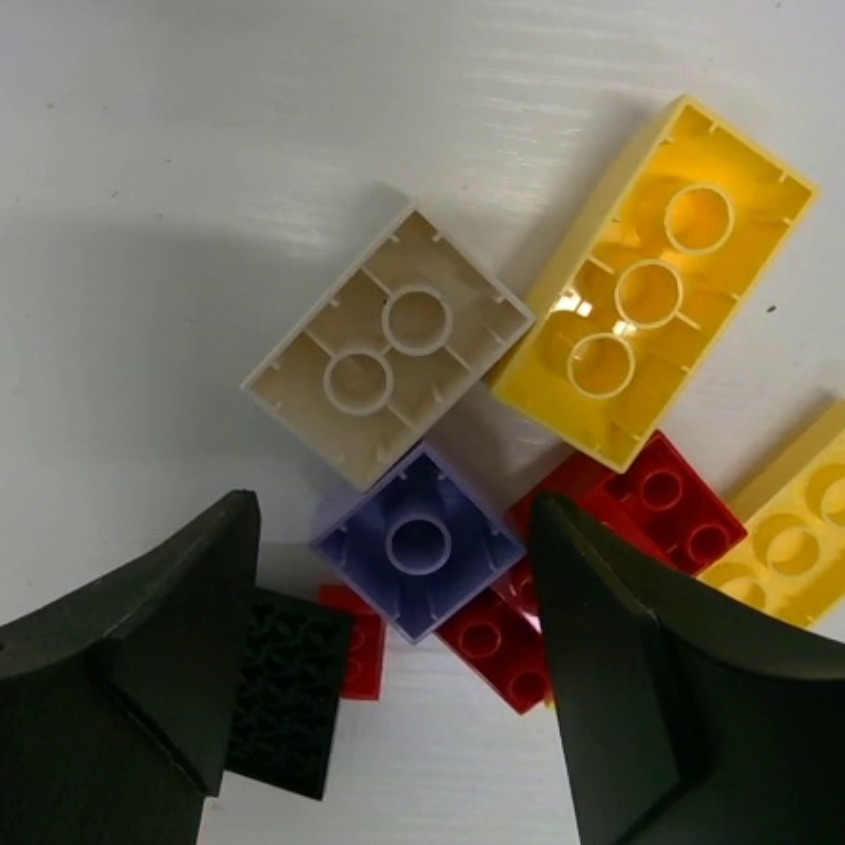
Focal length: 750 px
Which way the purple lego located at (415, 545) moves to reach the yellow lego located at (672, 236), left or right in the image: right.
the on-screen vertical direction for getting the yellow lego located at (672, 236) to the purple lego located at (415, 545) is down
